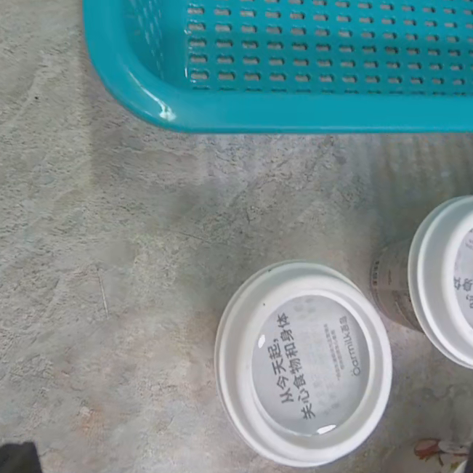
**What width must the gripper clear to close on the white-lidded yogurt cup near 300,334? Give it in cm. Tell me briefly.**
Roughly 6.8cm.

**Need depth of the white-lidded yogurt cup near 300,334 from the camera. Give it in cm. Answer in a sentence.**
That's 18.6cm.

